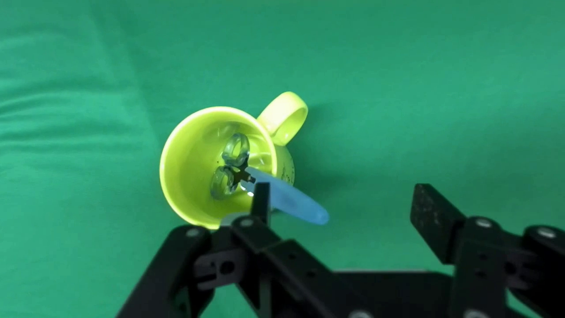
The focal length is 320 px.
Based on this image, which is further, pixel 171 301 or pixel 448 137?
pixel 448 137

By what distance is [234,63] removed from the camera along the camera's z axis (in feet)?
1.106

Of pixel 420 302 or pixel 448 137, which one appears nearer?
pixel 420 302

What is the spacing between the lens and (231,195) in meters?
0.286

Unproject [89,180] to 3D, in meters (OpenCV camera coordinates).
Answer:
(-0.212, 0.022, 0.354)

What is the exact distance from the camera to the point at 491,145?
0.287 metres

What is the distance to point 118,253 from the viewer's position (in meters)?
0.339

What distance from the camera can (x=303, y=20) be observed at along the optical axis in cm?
32.8

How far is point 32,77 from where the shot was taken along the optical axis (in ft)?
1.252

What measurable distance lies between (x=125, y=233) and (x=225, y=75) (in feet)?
0.640

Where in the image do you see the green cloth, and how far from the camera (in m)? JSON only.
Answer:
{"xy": [397, 88], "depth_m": 0.306}

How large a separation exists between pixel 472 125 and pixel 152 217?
32.2 cm

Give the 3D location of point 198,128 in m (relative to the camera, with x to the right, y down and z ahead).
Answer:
(-0.064, -0.024, 0.242)

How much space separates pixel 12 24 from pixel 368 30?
0.422m

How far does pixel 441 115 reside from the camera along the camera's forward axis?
29.7cm

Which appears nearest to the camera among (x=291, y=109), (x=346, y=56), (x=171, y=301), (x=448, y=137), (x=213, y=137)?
(x=171, y=301)

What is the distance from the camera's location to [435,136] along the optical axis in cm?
29.6

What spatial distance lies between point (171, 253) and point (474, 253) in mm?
90
